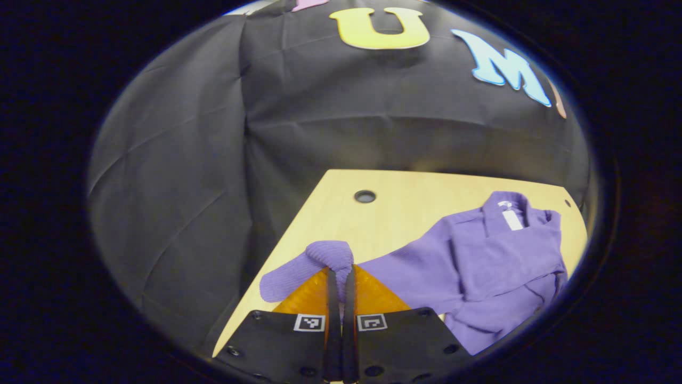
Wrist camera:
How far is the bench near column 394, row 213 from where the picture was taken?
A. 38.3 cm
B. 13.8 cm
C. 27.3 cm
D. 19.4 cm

A

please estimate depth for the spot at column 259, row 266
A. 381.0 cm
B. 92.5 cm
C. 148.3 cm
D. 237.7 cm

B

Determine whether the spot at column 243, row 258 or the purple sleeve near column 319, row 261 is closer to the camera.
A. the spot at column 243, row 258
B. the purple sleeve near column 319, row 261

B

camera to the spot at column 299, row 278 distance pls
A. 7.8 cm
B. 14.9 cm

B

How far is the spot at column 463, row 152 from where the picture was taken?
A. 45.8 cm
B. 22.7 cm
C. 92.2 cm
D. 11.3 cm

A

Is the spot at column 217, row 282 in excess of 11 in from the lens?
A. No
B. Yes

B

